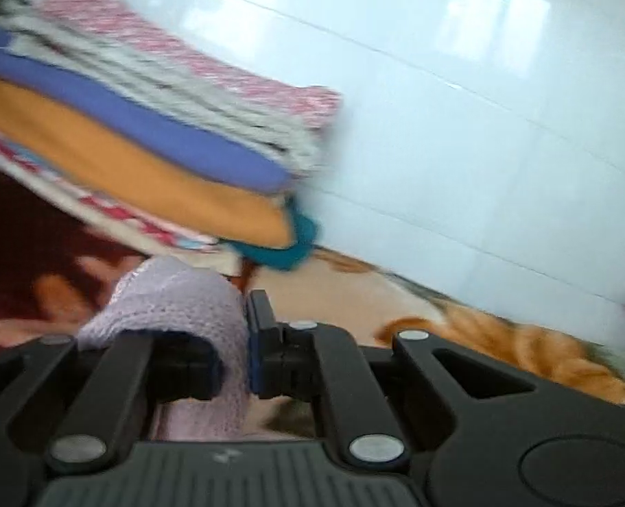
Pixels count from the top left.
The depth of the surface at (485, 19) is 0.752 m.
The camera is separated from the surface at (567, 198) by 0.880 m.
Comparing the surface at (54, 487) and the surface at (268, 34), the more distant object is the surface at (268, 34).
